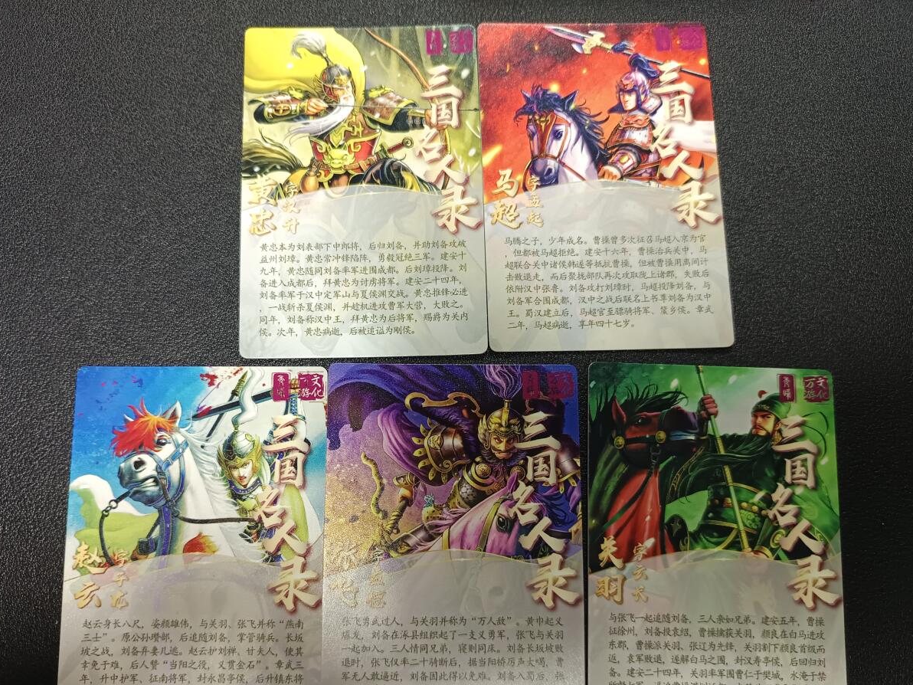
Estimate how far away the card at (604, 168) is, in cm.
19.3
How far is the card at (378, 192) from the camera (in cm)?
19.2
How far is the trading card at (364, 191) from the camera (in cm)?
19.2
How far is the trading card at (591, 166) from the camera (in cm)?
19.3
